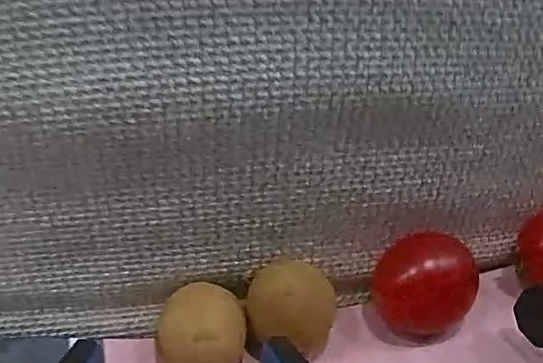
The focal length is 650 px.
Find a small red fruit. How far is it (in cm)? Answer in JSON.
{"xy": [429, 275], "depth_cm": 16.5}
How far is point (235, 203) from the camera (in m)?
0.173
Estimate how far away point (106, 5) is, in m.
0.141
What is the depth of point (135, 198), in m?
0.169
